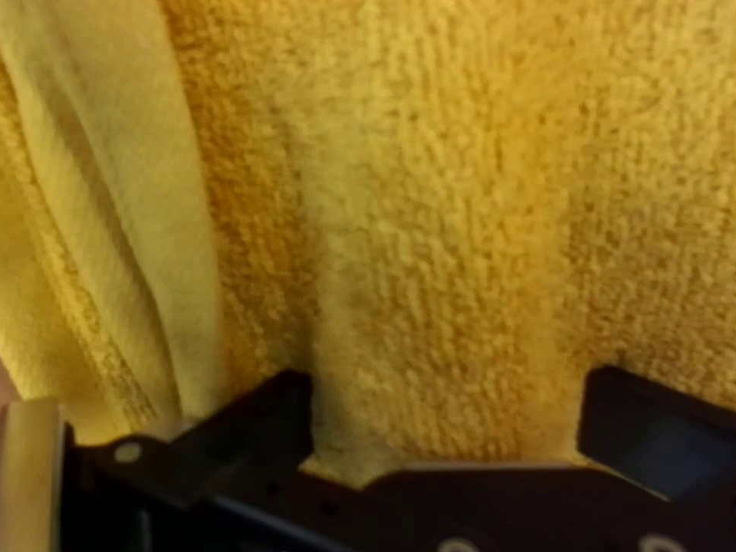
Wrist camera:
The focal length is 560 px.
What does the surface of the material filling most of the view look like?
It has a fuzzy, looped texture like terry cloth.
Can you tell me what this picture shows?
It's a close-up of yellow, towel-like fabric hanging in folds, with the black parts of a gripper along the bottom edge.
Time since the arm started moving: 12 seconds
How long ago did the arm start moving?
The arm started moving 12 seconds ago.
How far does the camera sit from the towel near x=466, y=192?
4 in
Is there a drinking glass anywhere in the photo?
No, there is no drinking glass in view.
